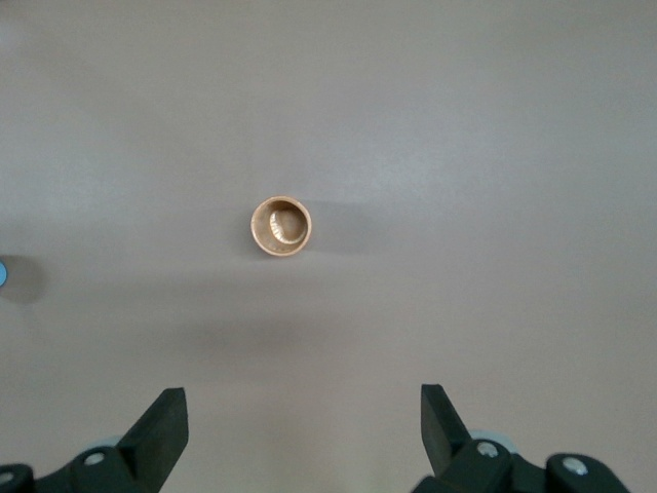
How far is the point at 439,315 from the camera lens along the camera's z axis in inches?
26.52

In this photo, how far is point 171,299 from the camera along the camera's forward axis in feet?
2.218

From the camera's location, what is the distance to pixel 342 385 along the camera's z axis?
68.7 cm

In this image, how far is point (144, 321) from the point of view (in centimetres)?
68.0

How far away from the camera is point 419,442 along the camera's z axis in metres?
0.695

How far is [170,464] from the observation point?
0.437 feet

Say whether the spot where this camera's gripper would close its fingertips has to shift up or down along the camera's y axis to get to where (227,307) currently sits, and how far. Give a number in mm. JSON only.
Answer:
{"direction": "down", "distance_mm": 42}

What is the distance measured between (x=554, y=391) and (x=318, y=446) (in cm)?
42.3

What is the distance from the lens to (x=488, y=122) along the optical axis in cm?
64.5

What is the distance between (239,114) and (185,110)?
0.090m

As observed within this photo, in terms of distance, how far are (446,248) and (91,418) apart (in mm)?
686

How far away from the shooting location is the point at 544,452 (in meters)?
0.694

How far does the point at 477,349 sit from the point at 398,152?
1.182ft

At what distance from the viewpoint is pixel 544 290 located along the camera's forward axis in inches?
26.30

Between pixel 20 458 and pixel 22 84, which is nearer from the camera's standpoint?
pixel 22 84

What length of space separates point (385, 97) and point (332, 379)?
482 millimetres

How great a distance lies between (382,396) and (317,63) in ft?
1.870

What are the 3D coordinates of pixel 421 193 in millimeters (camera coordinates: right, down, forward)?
(149, -90, 656)

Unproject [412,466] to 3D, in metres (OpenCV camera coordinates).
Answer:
(0.144, 0.388, 0.699)

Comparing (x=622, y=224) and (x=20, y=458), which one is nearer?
(x=622, y=224)

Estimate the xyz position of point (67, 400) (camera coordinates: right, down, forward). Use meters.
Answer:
(-0.465, 0.268, 0.693)

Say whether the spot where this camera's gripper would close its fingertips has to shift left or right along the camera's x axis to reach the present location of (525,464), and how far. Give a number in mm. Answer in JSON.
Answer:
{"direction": "right", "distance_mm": 63}

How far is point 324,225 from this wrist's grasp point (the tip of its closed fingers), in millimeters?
508

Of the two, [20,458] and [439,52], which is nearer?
[439,52]

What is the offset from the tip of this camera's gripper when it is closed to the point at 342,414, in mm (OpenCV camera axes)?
(31, 231, 528)
